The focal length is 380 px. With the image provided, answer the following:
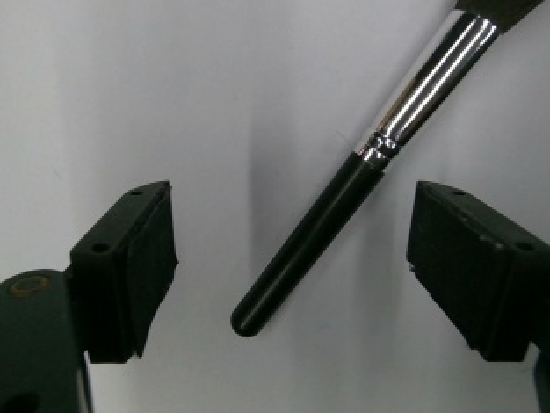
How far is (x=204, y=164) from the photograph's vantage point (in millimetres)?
127

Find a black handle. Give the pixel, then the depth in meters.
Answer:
[308,250], 0.122 meters

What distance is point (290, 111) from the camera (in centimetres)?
11.9

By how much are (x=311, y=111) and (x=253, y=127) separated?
19 millimetres

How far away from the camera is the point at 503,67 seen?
108mm

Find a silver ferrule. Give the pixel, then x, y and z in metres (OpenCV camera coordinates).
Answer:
[427,86], at (0.042, -0.033, 0.105)

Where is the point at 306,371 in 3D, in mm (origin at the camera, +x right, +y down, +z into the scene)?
(12, 60, 139)

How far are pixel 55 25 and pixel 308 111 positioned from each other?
0.292 ft

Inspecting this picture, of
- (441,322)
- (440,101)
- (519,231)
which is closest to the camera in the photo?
(519,231)

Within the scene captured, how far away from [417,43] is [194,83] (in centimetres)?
6.8

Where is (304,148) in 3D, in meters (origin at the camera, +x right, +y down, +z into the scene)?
(0.009, -0.018, 0.121)

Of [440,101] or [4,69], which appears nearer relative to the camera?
[440,101]

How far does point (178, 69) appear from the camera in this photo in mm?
122

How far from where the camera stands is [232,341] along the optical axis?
0.464ft

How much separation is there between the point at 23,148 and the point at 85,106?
0.03 metres

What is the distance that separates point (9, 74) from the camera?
13.1 centimetres

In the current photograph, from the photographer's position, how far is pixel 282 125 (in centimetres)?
12.1

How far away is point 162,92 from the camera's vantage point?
0.407ft

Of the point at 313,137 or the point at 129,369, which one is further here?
the point at 129,369
